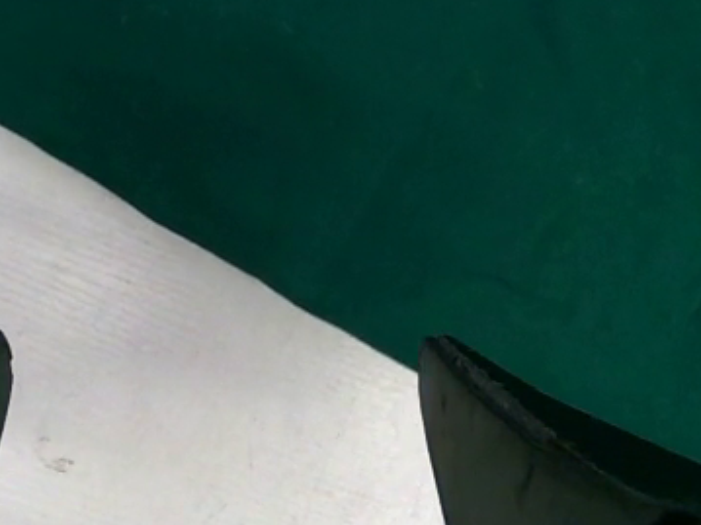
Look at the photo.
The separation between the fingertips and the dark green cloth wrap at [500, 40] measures 151 mm.
